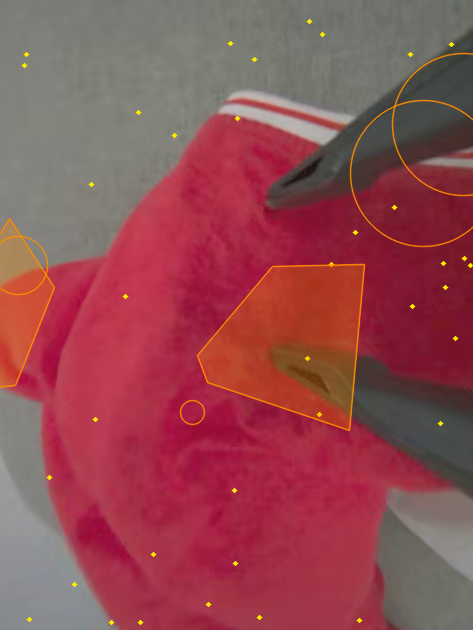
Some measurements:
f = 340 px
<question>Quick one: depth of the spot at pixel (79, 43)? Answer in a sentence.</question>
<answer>The picture puts the spot at pixel (79, 43) at a depth of 20.6 centimeters.</answer>
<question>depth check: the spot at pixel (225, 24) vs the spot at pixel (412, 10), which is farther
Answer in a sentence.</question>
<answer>Of the pair the spot at pixel (225, 24) and the spot at pixel (412, 10), the one farther out is the spot at pixel (225, 24).</answer>
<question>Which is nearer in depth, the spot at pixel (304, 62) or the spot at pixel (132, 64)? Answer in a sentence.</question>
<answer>In the depth comparison of the spot at pixel (304, 62) and the spot at pixel (132, 64), the closer one is the spot at pixel (304, 62).</answer>
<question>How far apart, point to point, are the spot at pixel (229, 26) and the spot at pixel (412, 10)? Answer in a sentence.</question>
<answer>The segment joining the spot at pixel (229, 26) and the spot at pixel (412, 10) has a length of 8.4 centimeters.</answer>
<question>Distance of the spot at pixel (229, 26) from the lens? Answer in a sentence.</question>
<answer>The camera sees the spot at pixel (229, 26) at a depth of 15.4 centimeters.</answer>
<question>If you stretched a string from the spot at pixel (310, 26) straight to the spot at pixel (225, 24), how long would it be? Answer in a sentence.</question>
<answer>The spot at pixel (225, 24) lies at a distance from the spot at pixel (310, 26) of about 4.6 centimeters.</answer>
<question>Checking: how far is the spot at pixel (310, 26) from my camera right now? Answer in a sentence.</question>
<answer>The distance from the camera to the spot at pixel (310, 26) is 13.8 centimeters.</answer>
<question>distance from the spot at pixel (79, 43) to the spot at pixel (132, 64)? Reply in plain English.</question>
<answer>Straight-line distance, the spot at pixel (79, 43) to the spot at pixel (132, 64): 5.9 centimeters.</answer>
